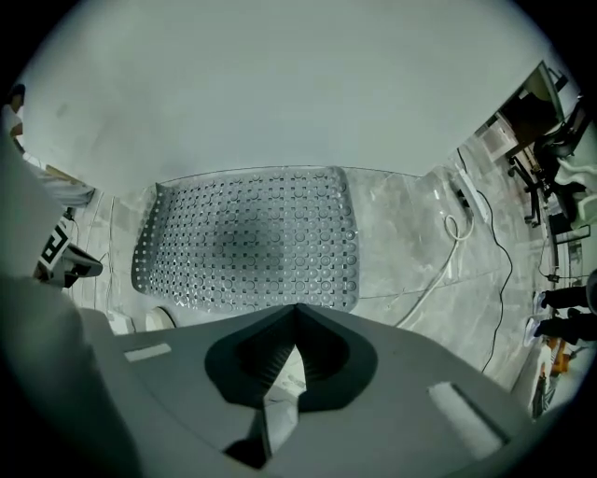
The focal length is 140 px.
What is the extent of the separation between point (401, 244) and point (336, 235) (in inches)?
6.75

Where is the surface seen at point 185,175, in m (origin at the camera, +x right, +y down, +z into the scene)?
(-0.346, -0.191, 0.349)

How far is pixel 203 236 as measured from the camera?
322mm

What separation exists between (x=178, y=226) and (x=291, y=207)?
327 millimetres

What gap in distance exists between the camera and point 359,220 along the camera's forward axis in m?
0.314

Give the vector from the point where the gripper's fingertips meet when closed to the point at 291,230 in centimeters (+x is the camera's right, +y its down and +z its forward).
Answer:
(-0.5, -6.8, 20.5)

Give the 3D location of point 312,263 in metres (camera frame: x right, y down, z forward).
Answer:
(0.034, 0.058, 0.298)

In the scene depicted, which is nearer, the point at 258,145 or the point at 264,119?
the point at 264,119

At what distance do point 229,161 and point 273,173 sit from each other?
0.120 metres

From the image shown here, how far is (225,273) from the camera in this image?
0.306m

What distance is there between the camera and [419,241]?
0.296 meters

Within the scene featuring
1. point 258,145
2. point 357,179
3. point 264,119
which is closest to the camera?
point 264,119

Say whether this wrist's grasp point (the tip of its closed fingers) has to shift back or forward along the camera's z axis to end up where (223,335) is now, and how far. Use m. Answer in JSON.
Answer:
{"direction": "back", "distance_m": 0.045}

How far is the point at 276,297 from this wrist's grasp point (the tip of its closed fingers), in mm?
205

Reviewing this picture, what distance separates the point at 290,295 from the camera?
29.1 cm

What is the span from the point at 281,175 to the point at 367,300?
0.361 meters

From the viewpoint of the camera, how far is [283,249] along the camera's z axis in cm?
30.7

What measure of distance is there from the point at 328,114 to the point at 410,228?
32.2 cm

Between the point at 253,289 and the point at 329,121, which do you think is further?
the point at 253,289

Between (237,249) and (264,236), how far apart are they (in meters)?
0.072

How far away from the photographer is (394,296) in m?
0.281

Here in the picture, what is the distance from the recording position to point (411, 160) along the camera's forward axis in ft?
0.891

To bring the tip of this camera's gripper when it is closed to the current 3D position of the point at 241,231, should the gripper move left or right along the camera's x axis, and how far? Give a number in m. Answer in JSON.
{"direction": "left", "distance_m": 0.124}

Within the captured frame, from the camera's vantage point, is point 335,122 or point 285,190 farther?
point 285,190

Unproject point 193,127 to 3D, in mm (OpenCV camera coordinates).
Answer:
(-201, -212, 196)

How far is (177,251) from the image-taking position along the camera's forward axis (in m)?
0.320

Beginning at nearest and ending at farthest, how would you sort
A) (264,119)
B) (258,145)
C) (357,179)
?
(264,119) < (258,145) < (357,179)
